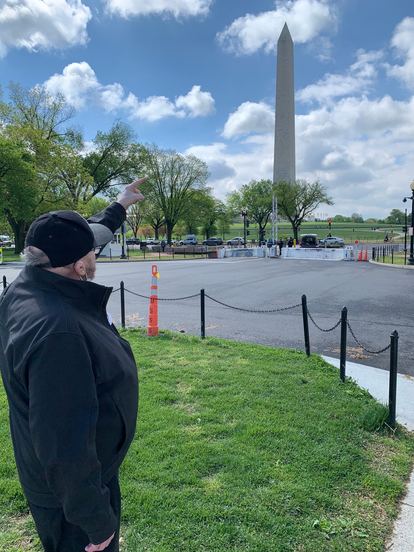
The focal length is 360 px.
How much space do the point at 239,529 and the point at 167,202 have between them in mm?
57151

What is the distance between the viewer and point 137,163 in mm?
51000

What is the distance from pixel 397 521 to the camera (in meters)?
2.60

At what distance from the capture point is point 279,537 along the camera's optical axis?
240 centimetres

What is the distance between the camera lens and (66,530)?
147 cm

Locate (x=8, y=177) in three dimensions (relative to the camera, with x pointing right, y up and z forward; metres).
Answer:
(-18.42, 9.20, 33.12)

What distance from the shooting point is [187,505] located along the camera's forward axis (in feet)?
8.69

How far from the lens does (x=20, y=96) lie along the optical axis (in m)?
40.3

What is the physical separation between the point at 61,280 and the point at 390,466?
10.8ft

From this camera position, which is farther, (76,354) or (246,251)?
(246,251)

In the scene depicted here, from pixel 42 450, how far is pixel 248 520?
1900mm

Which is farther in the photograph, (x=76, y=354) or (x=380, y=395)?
(x=380, y=395)

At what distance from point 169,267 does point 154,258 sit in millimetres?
10950

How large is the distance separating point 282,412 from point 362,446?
2.92 ft

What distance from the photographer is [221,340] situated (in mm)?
6738

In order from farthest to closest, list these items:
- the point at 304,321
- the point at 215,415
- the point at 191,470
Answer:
1. the point at 304,321
2. the point at 215,415
3. the point at 191,470

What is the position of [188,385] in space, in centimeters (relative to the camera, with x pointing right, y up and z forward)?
(-25, -146, 472)

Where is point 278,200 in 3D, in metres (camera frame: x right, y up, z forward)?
(12.04, 12.65, 59.81)

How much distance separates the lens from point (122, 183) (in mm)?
51062

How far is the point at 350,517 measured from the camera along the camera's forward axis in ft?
8.52

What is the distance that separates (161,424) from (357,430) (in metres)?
2.05

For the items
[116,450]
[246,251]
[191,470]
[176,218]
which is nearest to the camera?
[116,450]

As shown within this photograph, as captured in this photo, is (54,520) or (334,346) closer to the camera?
(54,520)
